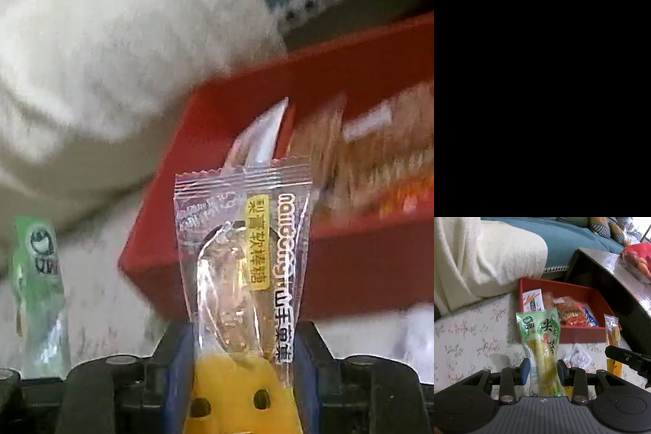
For the surface at column 187, row 167 and the green packet at column 40, row 299, which is farther from the camera? Return JSON.
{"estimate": "surface at column 187, row 167"}
I need to know which is nearer the camera, the surface at column 34, row 317 or the surface at column 89, row 304. Return JSON.
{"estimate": "surface at column 34, row 317"}
The surface at column 71, row 98 or the surface at column 29, row 257: which one is nearer the camera? Return JSON.
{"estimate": "surface at column 29, row 257"}
what's the gap in depth from the surface at column 252, row 385 to the surface at column 46, row 87
I need it in millimeters. Return JSON.
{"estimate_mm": 278}
